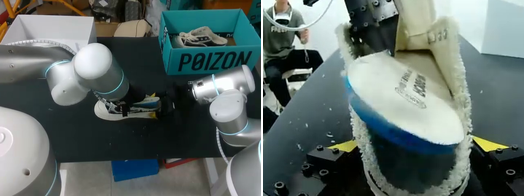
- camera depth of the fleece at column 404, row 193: 7 cm
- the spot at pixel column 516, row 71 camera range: 24 cm
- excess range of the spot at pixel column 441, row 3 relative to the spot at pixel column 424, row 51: 110 cm
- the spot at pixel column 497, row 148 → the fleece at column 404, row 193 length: 6 cm
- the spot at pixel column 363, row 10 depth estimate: 12 cm
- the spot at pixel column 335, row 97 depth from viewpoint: 20 cm
